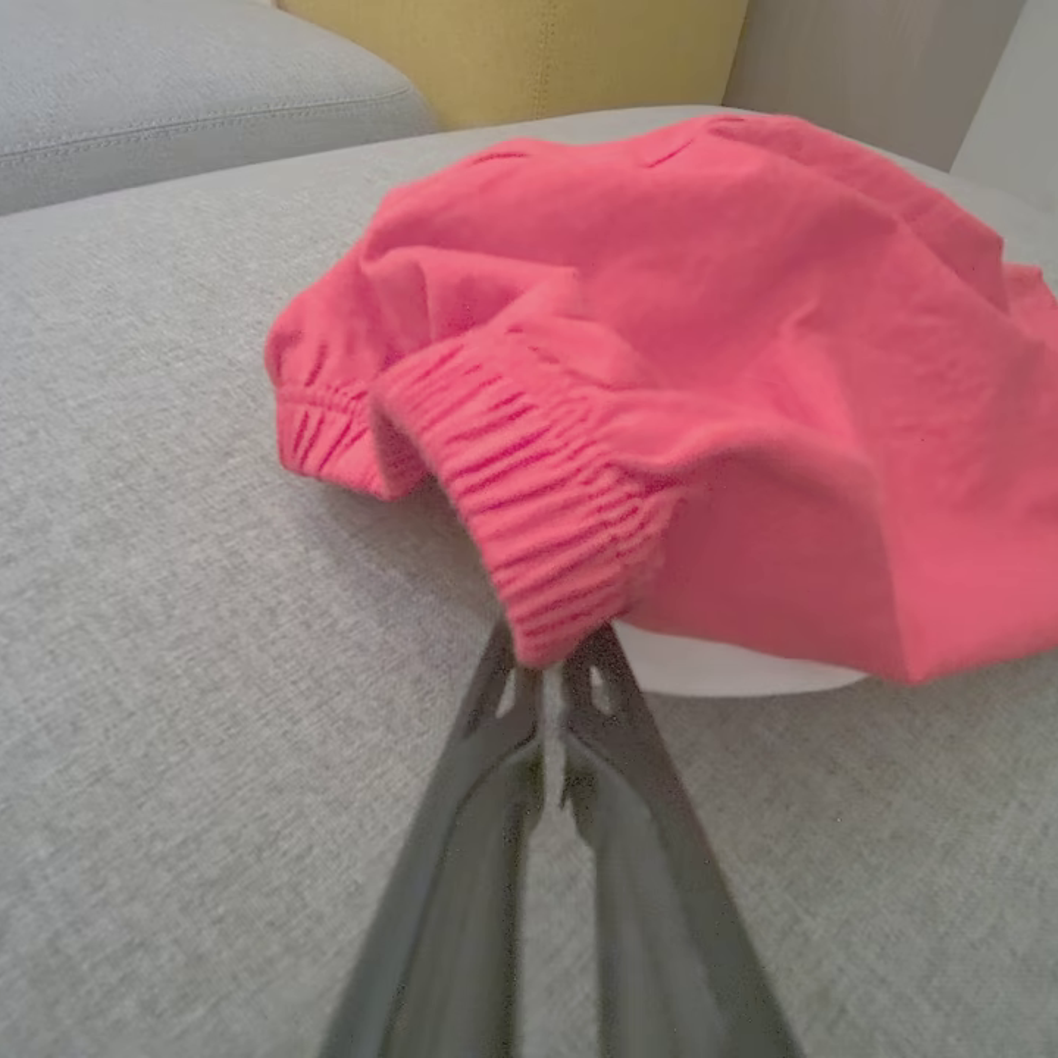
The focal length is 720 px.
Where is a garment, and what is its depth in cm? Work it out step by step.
Position in the image: (783, 366)
Edge pixels: (431, 175), (1014, 658)
Apparent size = sqrt((1014 - 431)^2 + (658 - 175)^2) = 757 px
Real size: about 16.2 cm
Distance from the camera = focal length * real size / apparent size = 720 * 16.2 / 757 = 15.4 cm
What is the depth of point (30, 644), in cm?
13.2
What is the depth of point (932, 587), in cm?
16.1
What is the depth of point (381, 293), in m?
0.137
